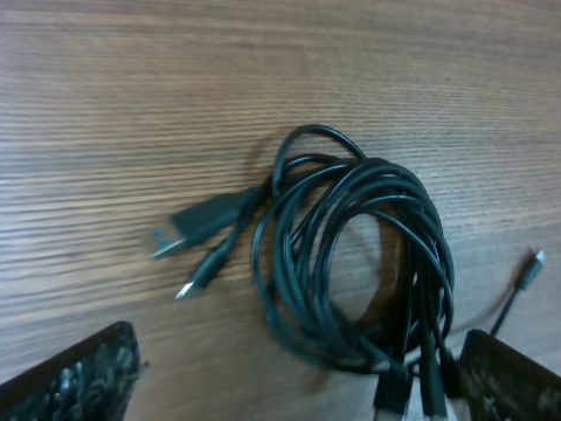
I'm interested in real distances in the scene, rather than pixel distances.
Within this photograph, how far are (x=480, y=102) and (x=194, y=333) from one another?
19.9 centimetres

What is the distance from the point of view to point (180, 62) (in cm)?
15.8

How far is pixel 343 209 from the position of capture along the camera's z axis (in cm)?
16.1

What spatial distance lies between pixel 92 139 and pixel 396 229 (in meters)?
0.143

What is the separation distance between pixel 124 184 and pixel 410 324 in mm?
143

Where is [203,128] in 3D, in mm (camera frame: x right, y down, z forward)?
(-32, -35, 161)

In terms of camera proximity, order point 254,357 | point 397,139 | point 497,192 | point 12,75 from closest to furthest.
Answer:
point 12,75
point 254,357
point 397,139
point 497,192

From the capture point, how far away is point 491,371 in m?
0.078

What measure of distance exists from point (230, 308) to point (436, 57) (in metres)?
0.170

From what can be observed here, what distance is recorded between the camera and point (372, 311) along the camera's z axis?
0.187m

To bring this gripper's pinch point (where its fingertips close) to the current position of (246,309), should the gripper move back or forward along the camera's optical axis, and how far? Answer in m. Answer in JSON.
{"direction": "forward", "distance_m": 0.071}

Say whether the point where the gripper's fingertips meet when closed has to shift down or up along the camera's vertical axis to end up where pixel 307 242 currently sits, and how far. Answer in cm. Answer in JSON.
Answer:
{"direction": "up", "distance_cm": 2.1}

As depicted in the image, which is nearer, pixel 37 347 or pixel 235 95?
pixel 37 347

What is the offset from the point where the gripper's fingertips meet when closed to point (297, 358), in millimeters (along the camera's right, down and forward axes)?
(3, 34, 79)

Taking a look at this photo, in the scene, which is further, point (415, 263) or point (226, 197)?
point (415, 263)

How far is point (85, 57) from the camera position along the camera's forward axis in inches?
5.79

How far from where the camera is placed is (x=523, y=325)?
0.224 metres

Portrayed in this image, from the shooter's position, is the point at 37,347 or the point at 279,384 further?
the point at 279,384

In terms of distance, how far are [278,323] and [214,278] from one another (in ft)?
0.117

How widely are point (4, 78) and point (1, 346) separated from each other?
0.094m

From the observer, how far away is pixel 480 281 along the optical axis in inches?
8.35

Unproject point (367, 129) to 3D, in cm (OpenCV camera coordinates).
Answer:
(4.4, -4.1, 18.8)

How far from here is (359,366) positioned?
18.4 cm

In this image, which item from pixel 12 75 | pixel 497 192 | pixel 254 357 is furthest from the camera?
pixel 497 192

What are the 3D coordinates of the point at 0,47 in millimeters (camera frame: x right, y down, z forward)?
(-98, -57, 138)

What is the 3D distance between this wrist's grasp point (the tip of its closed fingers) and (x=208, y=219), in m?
0.073

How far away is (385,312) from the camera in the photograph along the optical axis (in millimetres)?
190
